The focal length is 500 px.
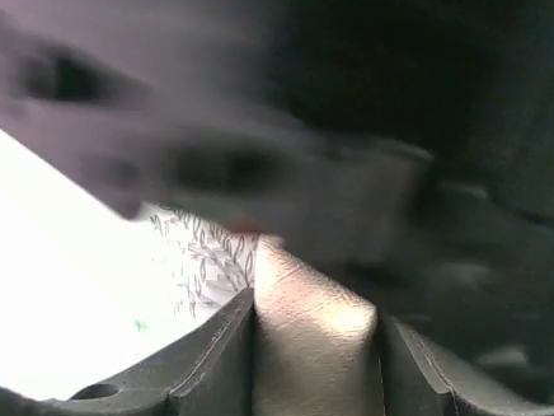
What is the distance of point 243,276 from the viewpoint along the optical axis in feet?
0.526

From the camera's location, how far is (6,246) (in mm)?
159

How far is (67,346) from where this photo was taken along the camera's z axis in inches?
6.49

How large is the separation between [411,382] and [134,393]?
4.9 centimetres

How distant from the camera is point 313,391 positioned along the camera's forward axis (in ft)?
0.393

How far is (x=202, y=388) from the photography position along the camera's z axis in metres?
0.078

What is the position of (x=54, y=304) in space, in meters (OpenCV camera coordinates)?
(-0.070, 0.031, 0.162)

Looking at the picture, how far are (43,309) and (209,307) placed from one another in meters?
0.052

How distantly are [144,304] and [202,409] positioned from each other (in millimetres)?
90

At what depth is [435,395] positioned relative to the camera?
7.0 centimetres

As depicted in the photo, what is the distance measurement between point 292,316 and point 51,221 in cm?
8.4

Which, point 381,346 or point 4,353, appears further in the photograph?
point 4,353

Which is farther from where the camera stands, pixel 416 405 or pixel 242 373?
pixel 242 373

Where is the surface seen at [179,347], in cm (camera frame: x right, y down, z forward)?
(-1.9, 2.7, 9.7)

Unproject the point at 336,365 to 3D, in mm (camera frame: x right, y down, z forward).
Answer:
(14, 39, 120)

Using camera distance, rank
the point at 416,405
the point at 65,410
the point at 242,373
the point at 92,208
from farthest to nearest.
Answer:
1. the point at 92,208
2. the point at 242,373
3. the point at 416,405
4. the point at 65,410

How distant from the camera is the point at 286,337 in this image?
0.122 m

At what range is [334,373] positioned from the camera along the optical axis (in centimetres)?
12.0

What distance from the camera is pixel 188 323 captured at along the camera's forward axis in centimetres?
16.3

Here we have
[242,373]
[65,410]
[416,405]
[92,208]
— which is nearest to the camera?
[65,410]

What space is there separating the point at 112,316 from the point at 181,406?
104 millimetres

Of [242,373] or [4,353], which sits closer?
[242,373]
